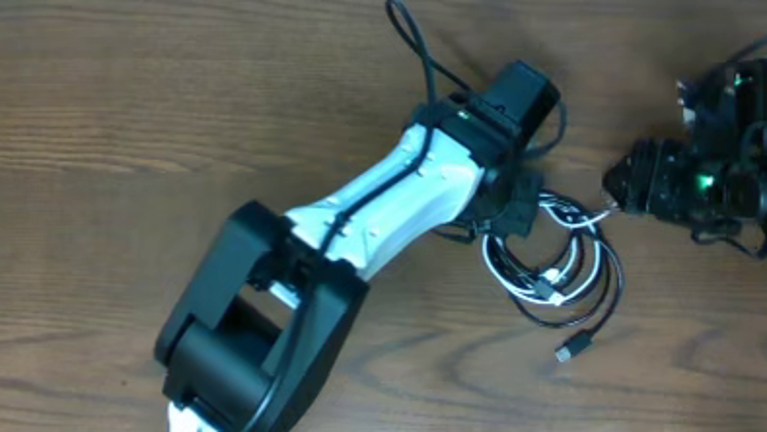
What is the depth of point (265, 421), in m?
0.515
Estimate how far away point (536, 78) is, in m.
0.724
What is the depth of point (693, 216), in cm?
74.7
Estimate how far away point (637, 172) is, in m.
0.763
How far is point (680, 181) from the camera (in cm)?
74.3
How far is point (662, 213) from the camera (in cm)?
74.5
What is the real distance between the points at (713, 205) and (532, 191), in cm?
17.3
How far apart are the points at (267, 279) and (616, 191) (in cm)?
38.8
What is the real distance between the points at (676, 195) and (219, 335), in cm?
41.8
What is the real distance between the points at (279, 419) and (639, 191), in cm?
40.5
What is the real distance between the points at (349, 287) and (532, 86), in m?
0.301
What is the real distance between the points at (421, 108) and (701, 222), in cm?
26.7
